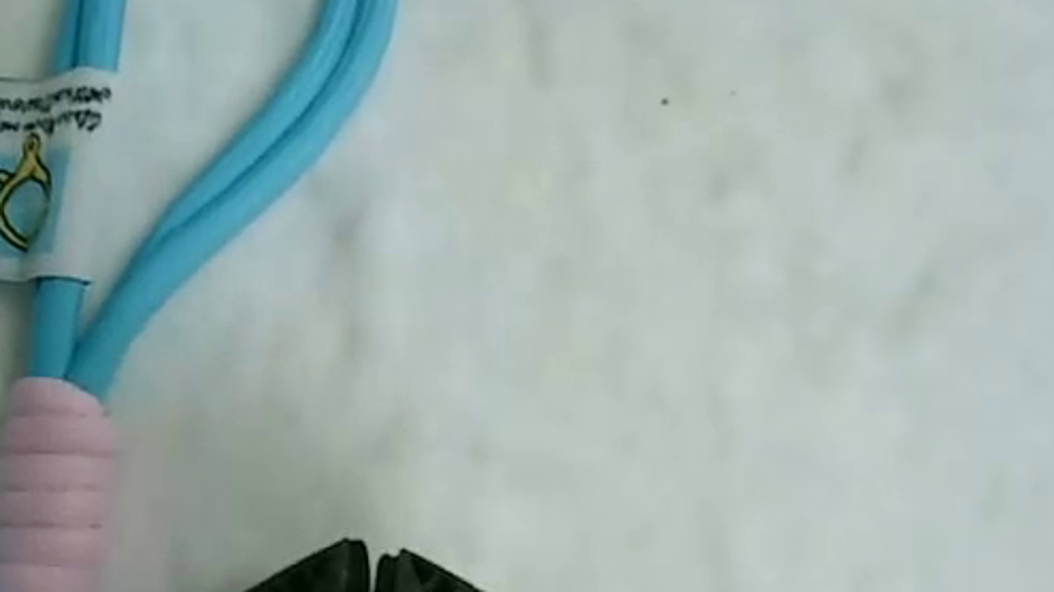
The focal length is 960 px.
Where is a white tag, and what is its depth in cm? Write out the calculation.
Pixel: (15, 203)
Edges: (10, 280), (27, 81)
Apparent size = √((27 - 10)² + (280 - 81)²) = 200 px
True size ≈ 3.5 cm
Distance from the camera = focal length · true size / apparent size = 960 · 3.5 / 200 = 16.8 cm
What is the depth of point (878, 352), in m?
0.166
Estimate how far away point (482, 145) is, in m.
0.168
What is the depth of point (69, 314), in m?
0.158
